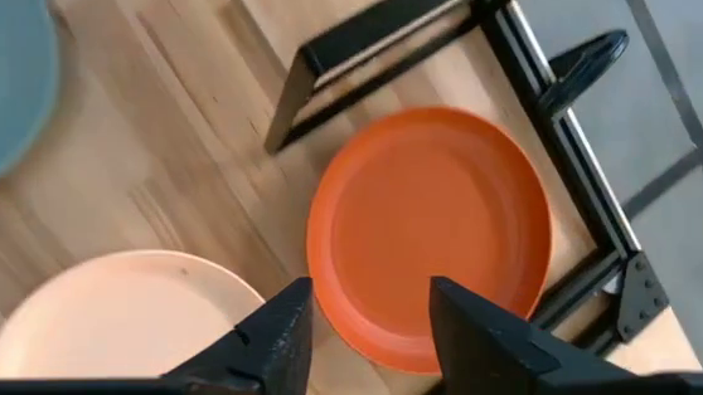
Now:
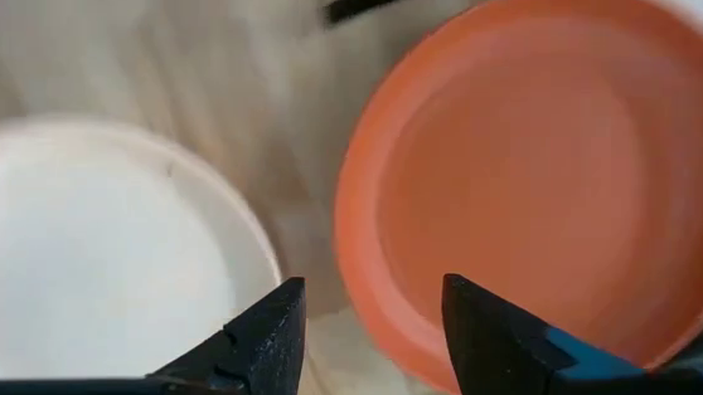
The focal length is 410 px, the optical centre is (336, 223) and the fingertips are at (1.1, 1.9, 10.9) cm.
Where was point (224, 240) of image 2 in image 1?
[232, 313]
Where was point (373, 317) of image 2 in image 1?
[355, 339]
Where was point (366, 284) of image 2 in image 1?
[343, 316]
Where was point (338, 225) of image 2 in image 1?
[312, 277]
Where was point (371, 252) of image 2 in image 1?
[338, 294]
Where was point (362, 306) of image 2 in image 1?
[344, 331]
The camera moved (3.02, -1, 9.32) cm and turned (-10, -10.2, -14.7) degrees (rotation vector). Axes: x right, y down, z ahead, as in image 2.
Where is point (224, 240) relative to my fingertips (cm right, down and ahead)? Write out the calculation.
Match in image 1: (232, 313)
Lens distortion: small
Corrected for the turn = (232, 313) rotated by (10, 10.2, 14.7) degrees = (298, 220)
Shift in x = 298 − 224 = 74 px
Pixels from centre = 298 − 336 = -38 px
Depth = (focal length × move right − pixels from centre × move ahead) / shift = (410 × 3.02 − (-38) × 9.32) / 74 = (1238.2 − (-354.16)) / 74 = 1592.36 / 74 = 21.5 cm
Right of the camera = (x − centre x) × depth / focal length = (224 − 336) × 21.5 / 410 = -5.9 cm
Down from the camera = (y − centre y) × depth / focal length = (240 − 223) × 21.5 / 410 = 0.9 cm
Offset = (right, down, depth) − fingertips = (-5.9, 0.9, 21.5) − (1.1, 1.9, 10.9) = (-7.0, -1.0, 10.6) cm
Between the fingers? no
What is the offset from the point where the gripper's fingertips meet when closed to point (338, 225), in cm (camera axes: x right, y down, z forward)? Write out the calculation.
Match in image 1: (312, 277)
Lens distortion: small
Corrected for the turn = (312, 277) rotated by (10, 10.2, 14.7) degrees = (381, 207)
Shift in x = 381 − 338 = 43 px
Pixels from centre = 381 − 336 = 45 px
Depth = (focal length × move right − pixels from centre × move ahead) / shift = (410 × 3.02 − 45 × 9.32) / 43 = (1238.2 − 419.4) / 43 = 818.8 / 43 = 19.0 cm
Right of the camera = (x − centre x) × depth / focal length = (338 − 336) × 19.0 / 410 = 0.1 cm
Down from the camera = (y − centre y) × depth / focal length = (225 − 223) × 19.0 / 410 = 0.1 cm
Offset = (right, down, depth) − fingertips = (0.1, 0.1, 19.0) − (1.1, 1.9, 10.9) = (-1.0, -1.8, 8.1) cm
Between the fingers? no
